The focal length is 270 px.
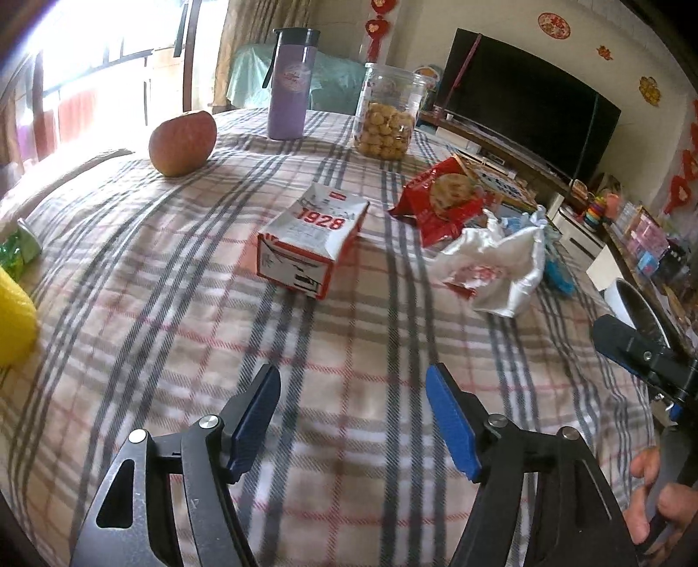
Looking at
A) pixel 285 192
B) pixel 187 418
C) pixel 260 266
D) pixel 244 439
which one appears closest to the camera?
pixel 244 439

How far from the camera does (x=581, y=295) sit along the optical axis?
234 mm

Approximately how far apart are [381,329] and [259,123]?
0.495m

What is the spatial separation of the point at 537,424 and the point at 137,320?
0.884ft

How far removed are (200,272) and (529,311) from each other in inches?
10.40

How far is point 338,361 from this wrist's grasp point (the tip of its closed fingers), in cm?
1.8

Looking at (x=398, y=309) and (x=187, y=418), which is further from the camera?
(x=398, y=309)

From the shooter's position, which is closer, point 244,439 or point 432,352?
point 244,439

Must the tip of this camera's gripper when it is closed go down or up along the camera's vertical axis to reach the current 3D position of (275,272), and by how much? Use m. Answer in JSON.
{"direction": "up", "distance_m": 0.051}

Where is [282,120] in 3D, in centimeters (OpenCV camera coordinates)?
(-11.1, -28.1, 34.4)

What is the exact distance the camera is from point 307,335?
0.152 meters

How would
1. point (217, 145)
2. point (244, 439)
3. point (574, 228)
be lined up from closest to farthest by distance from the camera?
1. point (244, 439)
2. point (217, 145)
3. point (574, 228)

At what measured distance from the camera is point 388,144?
356 mm

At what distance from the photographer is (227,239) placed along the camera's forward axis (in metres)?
0.181

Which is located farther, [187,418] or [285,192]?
[285,192]

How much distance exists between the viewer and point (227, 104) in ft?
5.249

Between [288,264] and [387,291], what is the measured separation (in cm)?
6.9

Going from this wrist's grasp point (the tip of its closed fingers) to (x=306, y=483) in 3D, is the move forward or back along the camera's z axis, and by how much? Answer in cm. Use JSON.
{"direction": "back", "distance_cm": 3.0}

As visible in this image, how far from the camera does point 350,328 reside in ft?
0.528

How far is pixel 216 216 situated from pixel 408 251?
166 mm

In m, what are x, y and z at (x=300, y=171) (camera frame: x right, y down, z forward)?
(-0.064, -0.154, 0.294)

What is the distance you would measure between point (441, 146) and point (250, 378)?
613 mm

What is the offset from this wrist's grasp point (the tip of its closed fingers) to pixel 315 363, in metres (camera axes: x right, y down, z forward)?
(-0.020, 0.000, 0.012)

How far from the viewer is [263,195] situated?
9.13 inches

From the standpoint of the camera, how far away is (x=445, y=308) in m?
0.184

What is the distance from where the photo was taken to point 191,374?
12.1cm

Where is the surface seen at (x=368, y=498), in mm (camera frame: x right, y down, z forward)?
(7, 93, 100)
